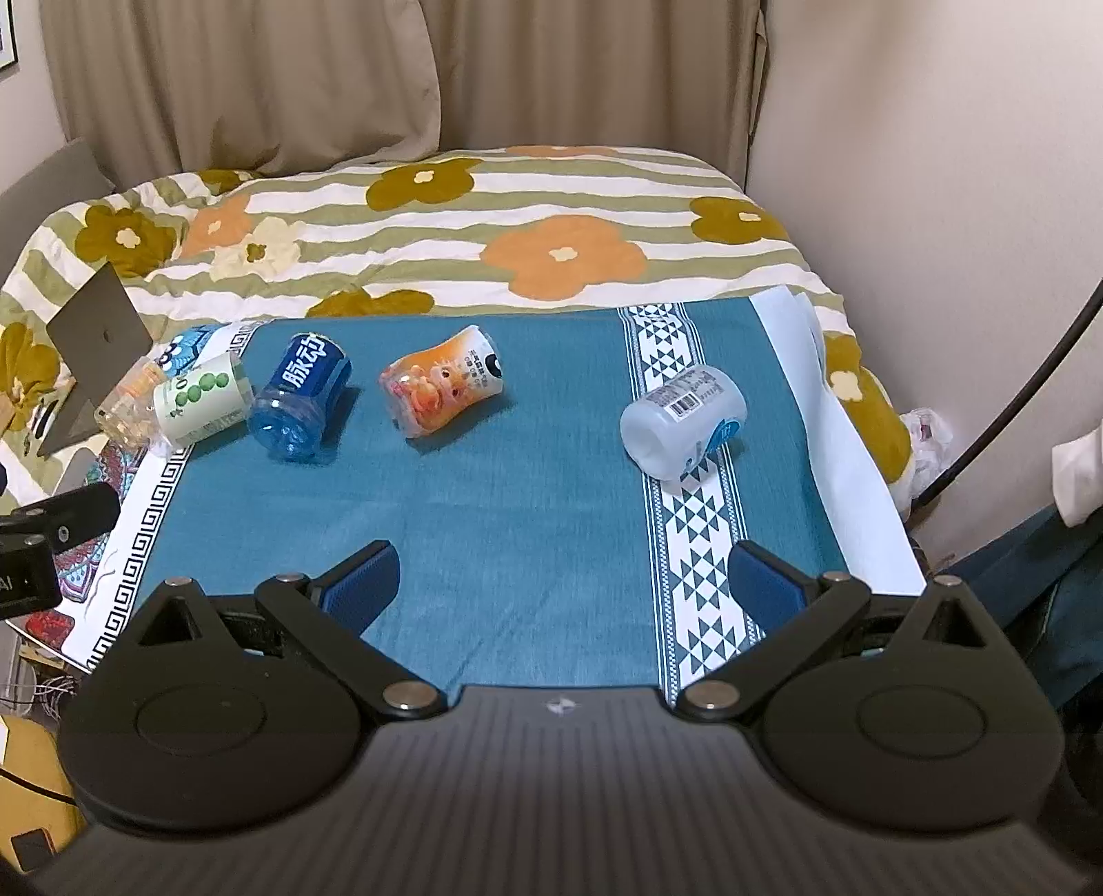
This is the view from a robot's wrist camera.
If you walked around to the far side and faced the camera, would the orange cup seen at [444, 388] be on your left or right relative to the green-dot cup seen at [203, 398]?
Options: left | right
left
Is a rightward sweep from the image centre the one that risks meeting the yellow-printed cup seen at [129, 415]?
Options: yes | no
no
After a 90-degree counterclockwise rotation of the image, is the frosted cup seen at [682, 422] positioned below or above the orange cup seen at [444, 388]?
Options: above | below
above
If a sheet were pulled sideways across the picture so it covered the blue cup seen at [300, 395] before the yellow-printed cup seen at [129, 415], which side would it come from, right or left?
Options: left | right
right
